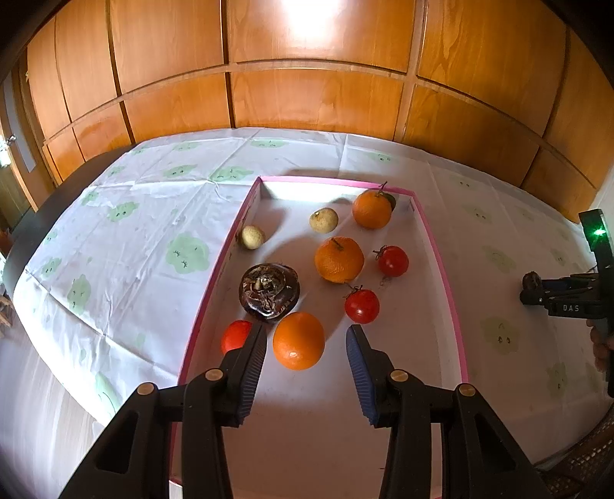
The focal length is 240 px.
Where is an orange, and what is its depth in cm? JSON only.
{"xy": [299, 333], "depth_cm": 13.5}
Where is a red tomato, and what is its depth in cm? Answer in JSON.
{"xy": [393, 262], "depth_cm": 19.4}
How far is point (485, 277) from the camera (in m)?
0.221
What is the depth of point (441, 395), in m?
0.066
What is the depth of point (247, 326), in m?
0.152
